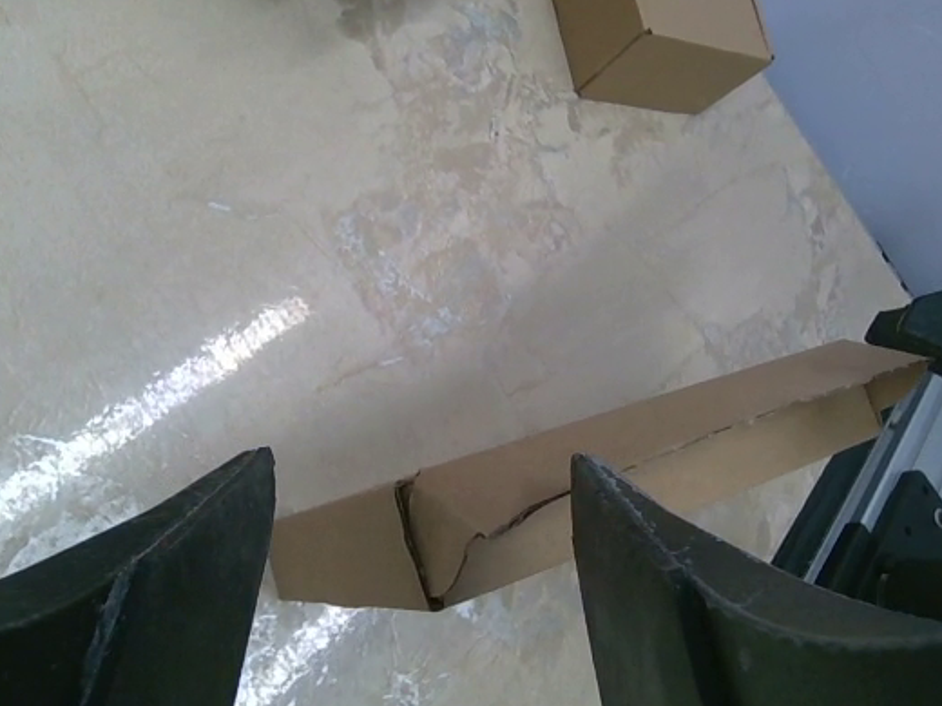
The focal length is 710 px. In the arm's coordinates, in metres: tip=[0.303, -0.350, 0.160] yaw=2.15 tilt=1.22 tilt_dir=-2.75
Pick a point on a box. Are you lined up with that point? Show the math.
Box: at (658, 15)
Spot straight below the gripper: (364, 488)
Offset right in the image ≈ 0.175 m
Offset up in the image ≈ 0.273 m
Image right, in the arm's axes = (cos(yaw), sin(yaw)) = (cos(2.15), sin(2.15)) = (-0.547, 0.837)
Image up, in the arm's axes = (-sin(yaw), cos(yaw)) = (-0.837, -0.547)
Move = offset right × image right + offset up × image up = 0.175 × (-0.547, 0.837) + 0.273 × (-0.837, -0.547) = (-0.324, -0.003) m
Goal = tip + move = (0.303, -0.350) + (-0.324, -0.003) = (-0.021, -0.353) m
Distance to move = √((-0.324)² + (-0.003)²) = 0.324 m
Lined up (within 0.02 m)? 0.324 ≥ 0.02, so no
